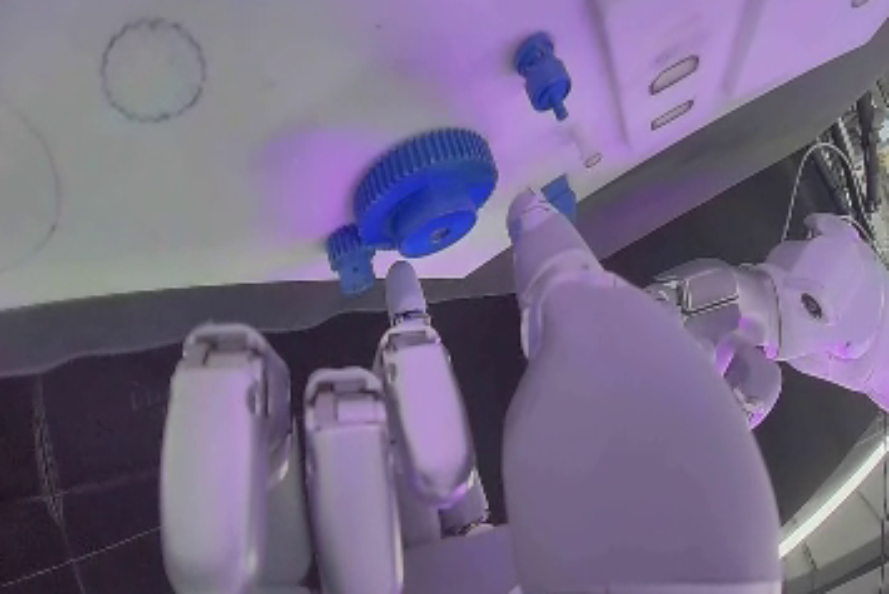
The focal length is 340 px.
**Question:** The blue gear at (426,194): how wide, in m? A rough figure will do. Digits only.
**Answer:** 0.05

